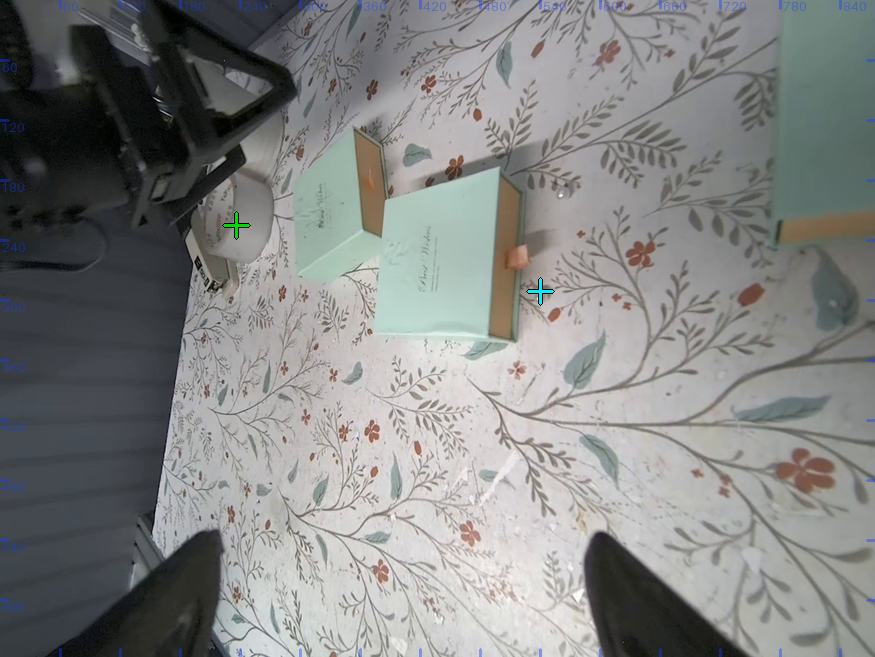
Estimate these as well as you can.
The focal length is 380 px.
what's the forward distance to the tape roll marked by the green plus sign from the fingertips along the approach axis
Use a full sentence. The forward distance from the fingertips along the gripper's axis to the tape roll marked by the green plus sign is 372 millimeters.
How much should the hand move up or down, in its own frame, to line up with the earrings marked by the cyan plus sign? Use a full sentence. In the eye-in-hand camera, the up/down gap between the gripper's aim and the earrings marked by the cyan plus sign is 9 millimeters up.
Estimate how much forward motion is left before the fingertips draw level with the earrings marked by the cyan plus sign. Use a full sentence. The forward offset of the earrings marked by the cyan plus sign from the gripper's fingertips along the approach axis is 150 millimeters.
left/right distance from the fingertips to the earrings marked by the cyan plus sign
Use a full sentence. The lateral shift required before the jaws line up with the earrings marked by the cyan plus sign is 77 millimeters to the right.
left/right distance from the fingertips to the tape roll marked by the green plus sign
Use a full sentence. In the left-right direction, the tape roll marked by the green plus sign is displaced from the claw by 194 millimeters to the left.
